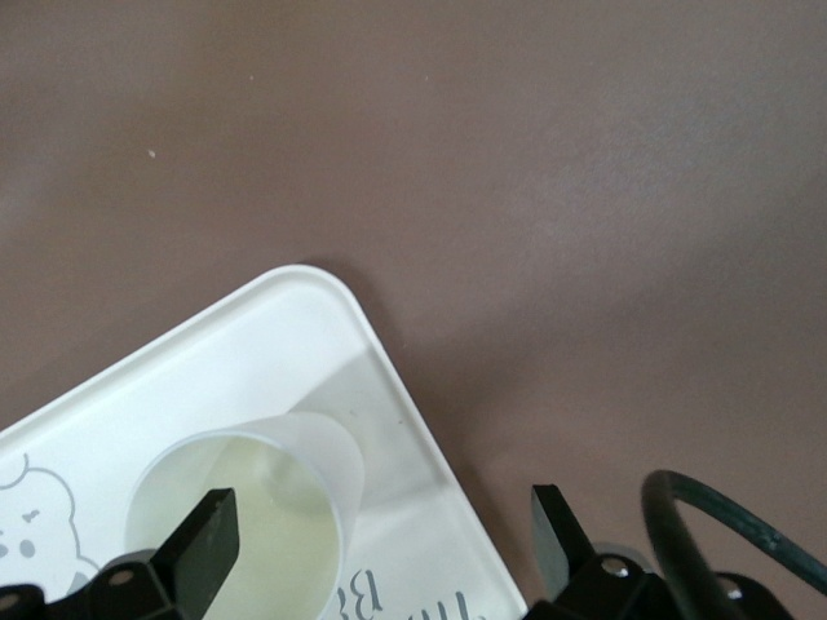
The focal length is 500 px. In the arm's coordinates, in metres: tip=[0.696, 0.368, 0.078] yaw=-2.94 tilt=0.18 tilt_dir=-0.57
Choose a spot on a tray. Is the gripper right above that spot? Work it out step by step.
Tray: pixel (288, 342)
Where the gripper would land: (414, 438)
Gap right in the image ~ -0.061 m
Gap up in the image ~ 0.046 m
Image right, in the arm's axes = (cos(yaw), sin(yaw)) = (cos(-2.94), sin(-2.94)) = (-0.980, -0.200)
Image up, in the arm's axes = (-sin(yaw), cos(yaw)) = (0.200, -0.980)
Move = gap right * image right + gap up * image up = -0.061 * (-0.980, -0.200) + 0.046 * (0.200, -0.980) = (0.069, -0.033) m
Target = tip + move = (0.696, 0.368) + (0.069, -0.033) = (0.765, 0.335) m
Length of the move = sqrt(0.069**2 + (-0.033)**2) = 0.076 m
Lined up (within 0.02 m)? 0.076 >= 0.02, so no
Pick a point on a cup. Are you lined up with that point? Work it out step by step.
Cup: pixel (286, 526)
Where the gripper would land: (414, 438)
Gap right in the image ~ -0.062 m
Gap up in the image ~ -0.042 m
Image right, in the arm's axes = (cos(yaw), sin(yaw)) = (cos(-2.94), sin(-2.94)) = (-0.980, -0.200)
Image up, in the arm's axes = (-sin(yaw), cos(yaw)) = (0.200, -0.980)
Move = gap right * image right + gap up * image up = -0.062 * (-0.980, -0.200) + (-0.042) * (0.200, -0.980) = (0.052, 0.054) m
Target = tip + move = (0.696, 0.368) + (0.052, 0.054) = (0.748, 0.422) m
Length of the move = sqrt(0.052**2 + 0.054**2) = 0.075 m
Lined up (within 0.02 m)? 0.075 >= 0.02, so no
